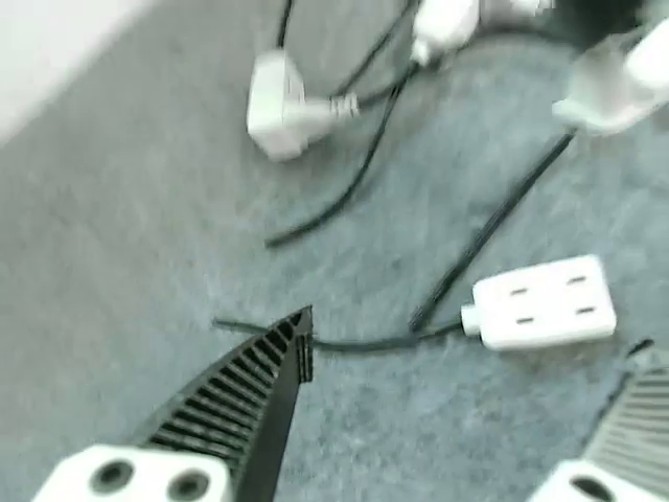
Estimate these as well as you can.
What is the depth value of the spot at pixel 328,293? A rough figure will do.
Somewhere near 24 cm.
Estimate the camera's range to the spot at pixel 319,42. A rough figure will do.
29 cm, roughly.
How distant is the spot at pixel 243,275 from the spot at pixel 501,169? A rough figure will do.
That's roughly 15 cm.
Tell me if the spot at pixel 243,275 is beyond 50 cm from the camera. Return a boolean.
False
